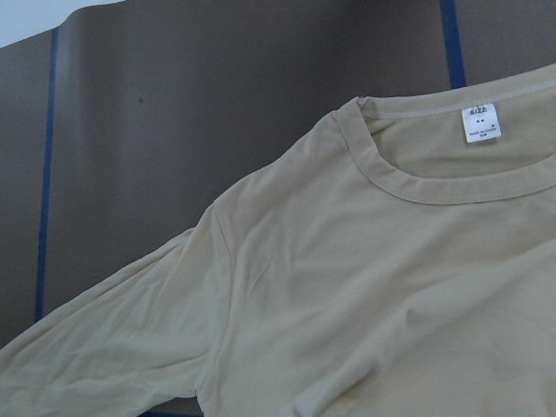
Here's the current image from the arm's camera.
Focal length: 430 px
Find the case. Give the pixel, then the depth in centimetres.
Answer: I can't spot any case.
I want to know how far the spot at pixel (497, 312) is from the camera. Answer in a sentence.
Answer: The depth is 26.6 centimeters.
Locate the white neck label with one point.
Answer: (478, 123)
